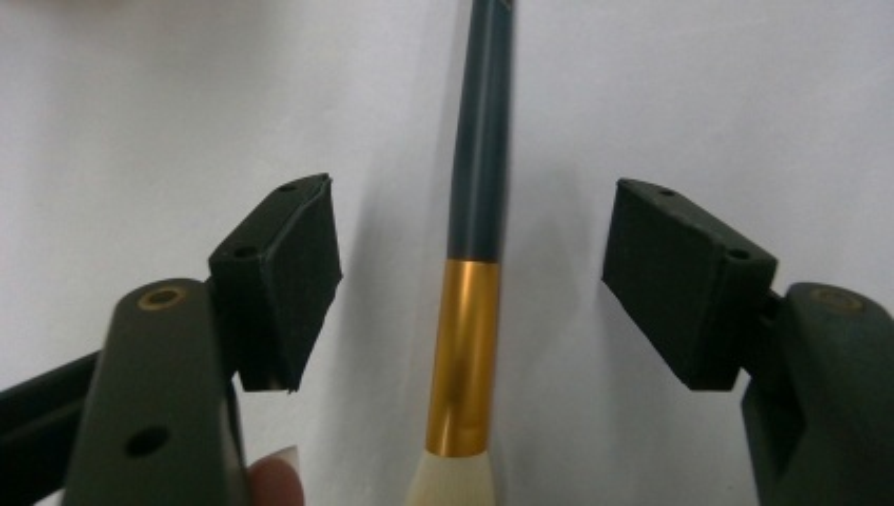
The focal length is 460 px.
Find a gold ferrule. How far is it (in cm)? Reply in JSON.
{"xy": [471, 298], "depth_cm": 10.7}
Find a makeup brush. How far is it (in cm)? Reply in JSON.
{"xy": [454, 479], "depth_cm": 10.7}
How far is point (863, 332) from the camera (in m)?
0.063
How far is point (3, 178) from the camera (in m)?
0.124
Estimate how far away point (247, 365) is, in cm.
7.6
